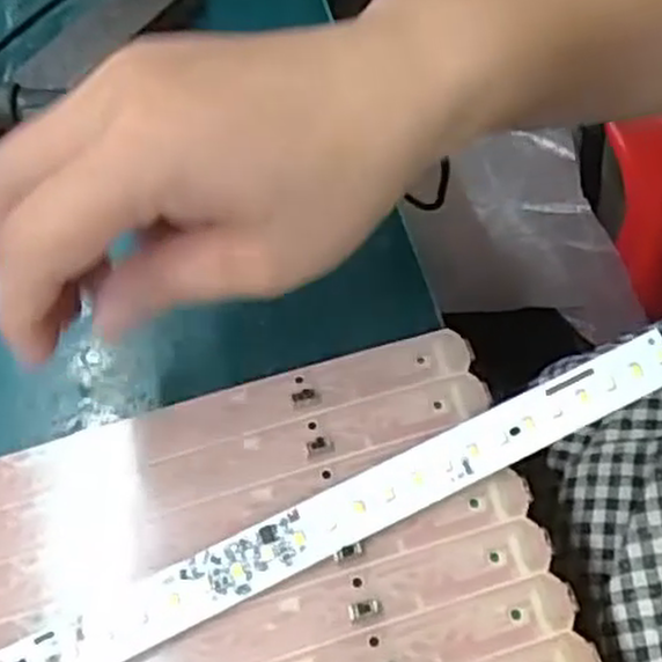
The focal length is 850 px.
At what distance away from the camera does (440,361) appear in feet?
0.986

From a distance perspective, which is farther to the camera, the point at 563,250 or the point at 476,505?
the point at 563,250

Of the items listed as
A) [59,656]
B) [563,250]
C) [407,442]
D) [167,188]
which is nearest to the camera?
[167,188]

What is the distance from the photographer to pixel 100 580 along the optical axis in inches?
10.73

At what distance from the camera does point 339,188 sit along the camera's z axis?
0.714 feet

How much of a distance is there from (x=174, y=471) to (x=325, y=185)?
12.0 centimetres

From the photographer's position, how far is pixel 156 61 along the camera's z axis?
21.4cm

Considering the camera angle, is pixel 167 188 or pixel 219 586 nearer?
pixel 167 188

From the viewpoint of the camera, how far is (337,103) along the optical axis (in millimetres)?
214

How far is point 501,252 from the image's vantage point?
0.692 metres

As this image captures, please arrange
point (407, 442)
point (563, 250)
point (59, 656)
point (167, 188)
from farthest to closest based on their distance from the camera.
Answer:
1. point (563, 250)
2. point (407, 442)
3. point (59, 656)
4. point (167, 188)

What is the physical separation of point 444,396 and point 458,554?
52 millimetres

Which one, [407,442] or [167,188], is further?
[407,442]

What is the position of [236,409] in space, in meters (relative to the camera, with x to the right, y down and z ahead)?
(-0.032, 0.026, 0.297)

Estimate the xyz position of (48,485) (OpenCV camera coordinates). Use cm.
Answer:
(-9.2, 5.0, 29.0)

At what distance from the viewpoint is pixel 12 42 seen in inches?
15.33

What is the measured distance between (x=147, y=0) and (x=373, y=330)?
0.646ft

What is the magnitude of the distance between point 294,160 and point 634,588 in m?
0.227

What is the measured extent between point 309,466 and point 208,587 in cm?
4.8

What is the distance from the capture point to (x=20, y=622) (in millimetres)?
272

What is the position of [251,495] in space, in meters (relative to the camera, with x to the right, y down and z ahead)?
(-0.025, 0.052, 0.283)

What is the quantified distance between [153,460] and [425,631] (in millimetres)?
102

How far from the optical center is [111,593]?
27.0cm
